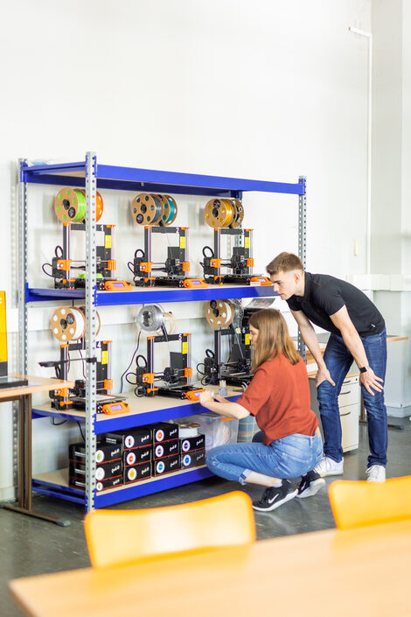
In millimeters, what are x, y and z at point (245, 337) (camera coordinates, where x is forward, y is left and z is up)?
(5492, -281, -204)

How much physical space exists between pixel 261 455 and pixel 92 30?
2.72 metres

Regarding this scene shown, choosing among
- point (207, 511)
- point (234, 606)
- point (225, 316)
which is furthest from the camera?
point (225, 316)

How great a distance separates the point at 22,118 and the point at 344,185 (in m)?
3.46

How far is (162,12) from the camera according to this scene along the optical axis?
5145 mm

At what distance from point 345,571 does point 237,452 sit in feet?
8.84

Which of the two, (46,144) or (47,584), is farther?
(46,144)

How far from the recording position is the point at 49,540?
12.6 feet

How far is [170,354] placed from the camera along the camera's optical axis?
198 inches

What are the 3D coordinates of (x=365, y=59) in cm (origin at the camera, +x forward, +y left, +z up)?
(715, -148, 229)

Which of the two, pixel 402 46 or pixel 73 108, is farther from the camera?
pixel 402 46

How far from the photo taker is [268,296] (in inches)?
201

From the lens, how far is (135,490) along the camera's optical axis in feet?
14.5

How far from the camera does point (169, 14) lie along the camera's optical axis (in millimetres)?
5191

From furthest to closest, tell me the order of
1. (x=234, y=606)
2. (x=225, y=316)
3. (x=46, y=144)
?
(x=225, y=316) > (x=46, y=144) > (x=234, y=606)

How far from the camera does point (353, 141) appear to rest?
7.04m

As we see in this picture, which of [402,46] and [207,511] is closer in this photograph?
[207,511]

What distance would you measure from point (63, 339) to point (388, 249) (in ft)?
12.7

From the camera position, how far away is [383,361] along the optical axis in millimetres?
4766

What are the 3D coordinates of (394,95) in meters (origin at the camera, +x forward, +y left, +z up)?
(7.05, -1.72, 1.93)

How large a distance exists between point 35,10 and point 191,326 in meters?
2.28

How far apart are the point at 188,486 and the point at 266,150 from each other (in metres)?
2.69

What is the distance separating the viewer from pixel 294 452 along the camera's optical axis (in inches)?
165
